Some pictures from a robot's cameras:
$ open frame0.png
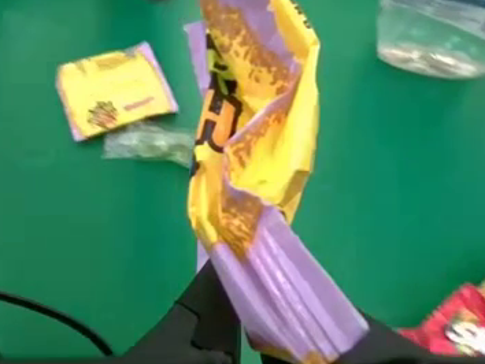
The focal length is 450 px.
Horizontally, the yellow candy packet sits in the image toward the left.
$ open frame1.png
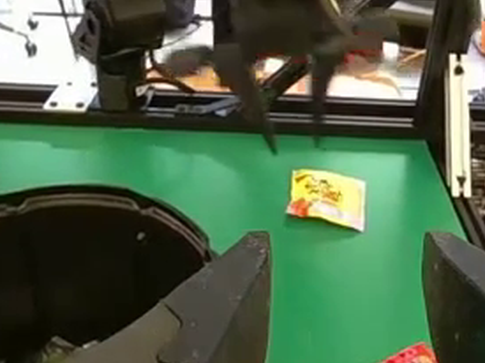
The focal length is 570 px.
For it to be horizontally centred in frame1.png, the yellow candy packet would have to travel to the left.
